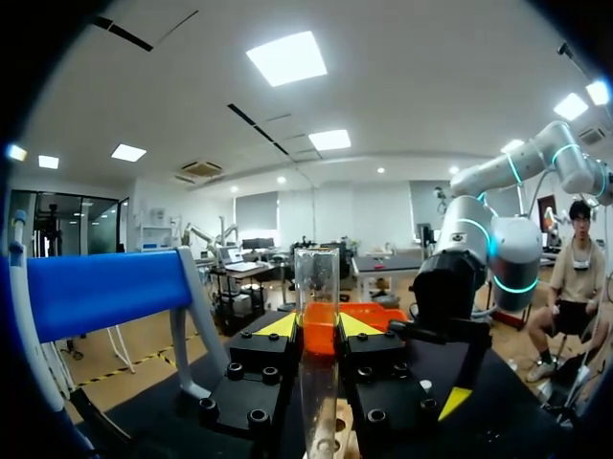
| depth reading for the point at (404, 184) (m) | 4.91 |
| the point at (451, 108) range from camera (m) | 1.78 |
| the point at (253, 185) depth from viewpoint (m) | 4.91 |
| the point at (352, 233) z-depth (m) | 5.17 |
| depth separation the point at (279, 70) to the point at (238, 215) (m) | 4.65 |
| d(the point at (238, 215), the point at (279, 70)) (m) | 5.16 |
